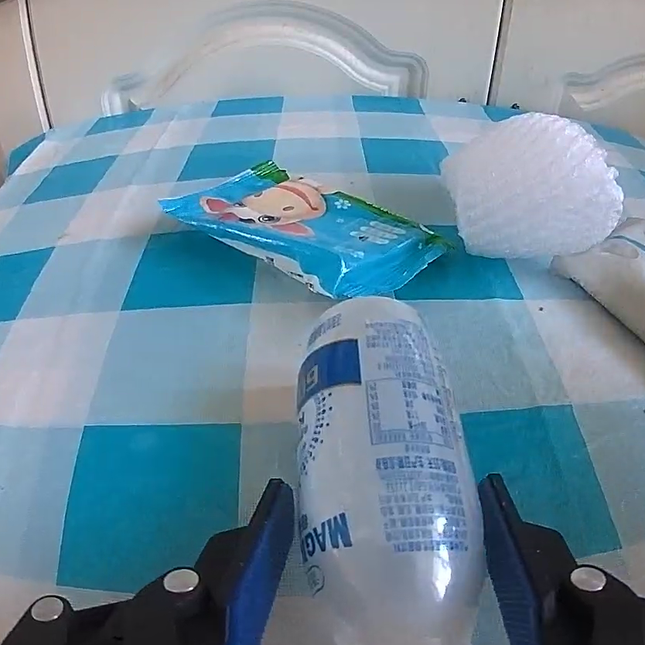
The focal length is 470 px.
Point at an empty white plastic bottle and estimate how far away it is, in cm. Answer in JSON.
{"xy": [386, 452], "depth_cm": 9.6}
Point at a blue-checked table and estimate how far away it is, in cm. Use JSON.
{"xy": [5, 484], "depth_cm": 11.6}
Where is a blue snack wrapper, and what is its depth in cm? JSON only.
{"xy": [306, 236], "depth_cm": 18.0}
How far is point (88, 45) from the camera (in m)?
0.268
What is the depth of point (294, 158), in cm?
26.6
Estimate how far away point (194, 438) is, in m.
0.138
